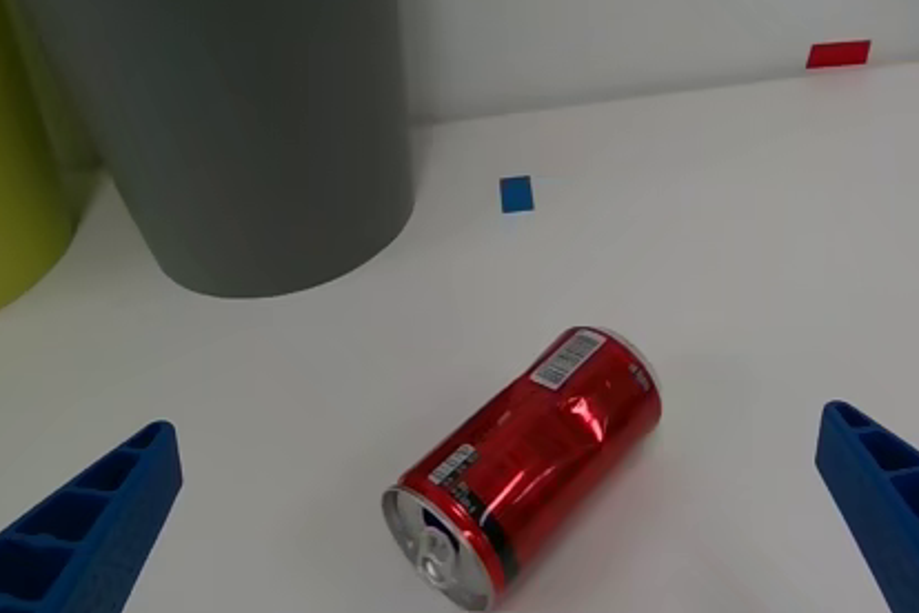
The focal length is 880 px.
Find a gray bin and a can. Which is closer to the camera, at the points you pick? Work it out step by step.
Gray bin: pixel (227, 9), depth ~ 36.7 cm
Can: pixel (476, 511), depth ~ 28.1 cm
Comparison: 28.1 < 36.7
Closer to the camera: can
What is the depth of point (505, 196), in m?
0.520
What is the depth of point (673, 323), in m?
0.417
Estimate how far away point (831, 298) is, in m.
0.420
